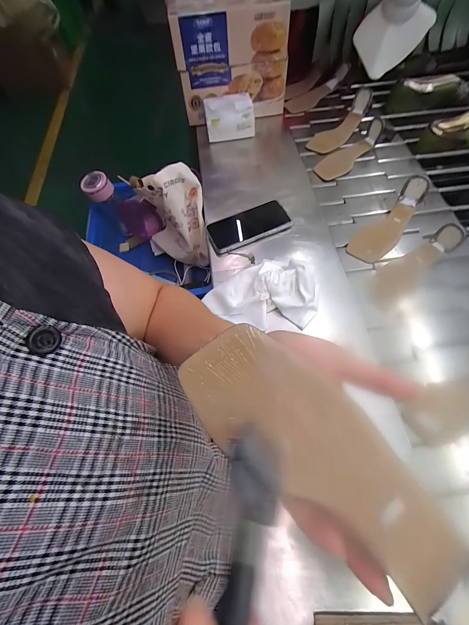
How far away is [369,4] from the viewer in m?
0.76

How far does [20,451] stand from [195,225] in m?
0.55

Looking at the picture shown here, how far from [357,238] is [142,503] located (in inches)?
23.84

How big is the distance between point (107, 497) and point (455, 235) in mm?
668

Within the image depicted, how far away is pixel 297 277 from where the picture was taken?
457mm

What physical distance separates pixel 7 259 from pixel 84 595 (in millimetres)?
200

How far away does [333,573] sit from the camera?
13.65 inches

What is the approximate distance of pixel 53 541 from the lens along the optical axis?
5.80 inches

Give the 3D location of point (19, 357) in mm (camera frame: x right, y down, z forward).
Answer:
(-129, 27, 164)

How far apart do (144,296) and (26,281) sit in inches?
6.51

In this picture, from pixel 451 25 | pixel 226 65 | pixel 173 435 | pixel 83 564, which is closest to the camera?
pixel 83 564

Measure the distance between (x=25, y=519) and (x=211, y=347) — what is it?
0.14 m

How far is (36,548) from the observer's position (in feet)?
0.47

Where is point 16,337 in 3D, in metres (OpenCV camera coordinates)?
(-0.131, 0.015, 0.164)

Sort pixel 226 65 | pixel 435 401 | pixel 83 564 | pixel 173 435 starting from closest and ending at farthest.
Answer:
pixel 83 564, pixel 173 435, pixel 435 401, pixel 226 65

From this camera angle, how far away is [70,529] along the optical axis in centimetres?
15.3

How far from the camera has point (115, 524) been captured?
0.550 feet

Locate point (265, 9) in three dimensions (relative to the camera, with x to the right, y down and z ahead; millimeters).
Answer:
(66, -658, 594)

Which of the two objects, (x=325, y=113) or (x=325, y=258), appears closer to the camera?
(x=325, y=258)

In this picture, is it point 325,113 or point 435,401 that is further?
point 325,113

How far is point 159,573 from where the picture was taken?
0.644 feet

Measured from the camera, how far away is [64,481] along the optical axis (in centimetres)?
16.0

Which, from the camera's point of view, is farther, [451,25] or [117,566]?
[451,25]
